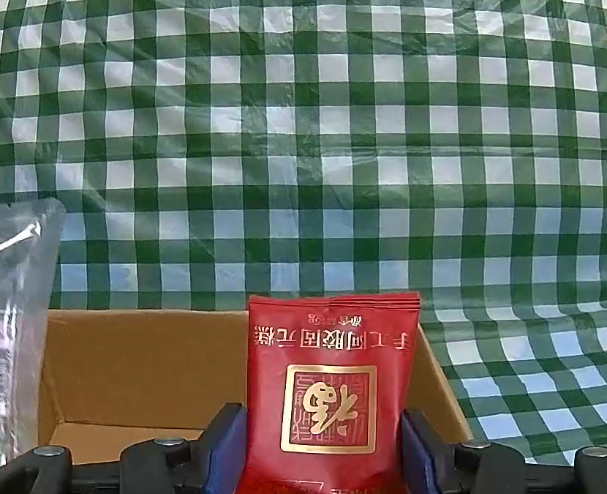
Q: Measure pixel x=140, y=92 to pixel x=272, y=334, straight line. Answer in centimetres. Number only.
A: 49.7
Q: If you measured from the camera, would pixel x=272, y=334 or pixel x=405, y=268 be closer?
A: pixel x=272, y=334
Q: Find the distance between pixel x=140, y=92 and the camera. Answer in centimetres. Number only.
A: 57.2
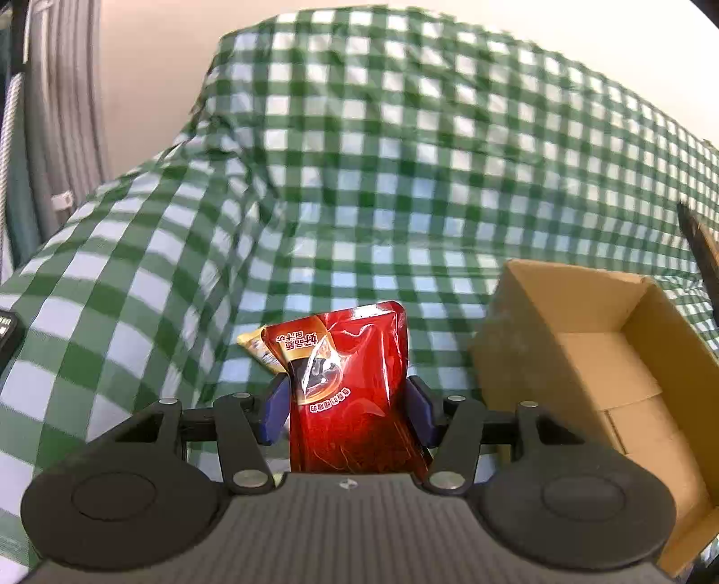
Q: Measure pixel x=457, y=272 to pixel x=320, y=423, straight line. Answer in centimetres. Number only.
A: 43.7
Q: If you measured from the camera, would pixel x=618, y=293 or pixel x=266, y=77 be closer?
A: pixel x=618, y=293
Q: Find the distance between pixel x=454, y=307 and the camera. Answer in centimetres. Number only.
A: 45.7
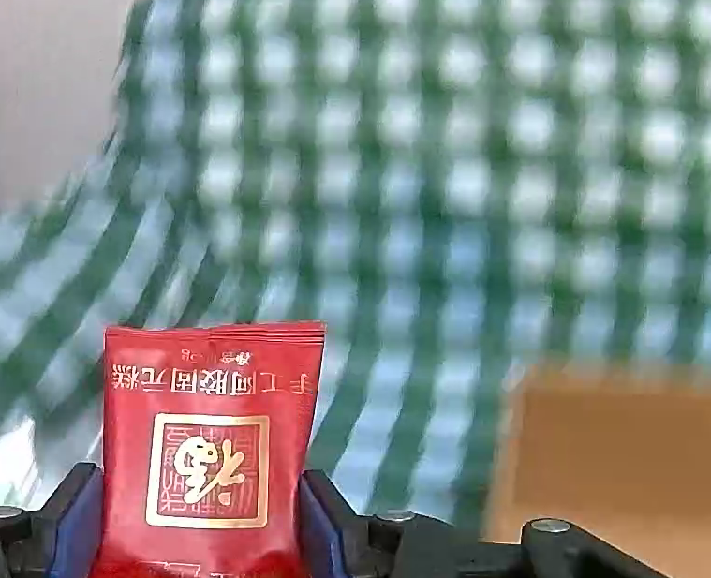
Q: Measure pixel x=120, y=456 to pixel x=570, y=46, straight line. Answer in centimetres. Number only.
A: 55.1
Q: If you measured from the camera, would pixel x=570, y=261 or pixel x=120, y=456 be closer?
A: pixel x=120, y=456
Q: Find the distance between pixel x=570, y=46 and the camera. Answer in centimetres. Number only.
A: 56.6
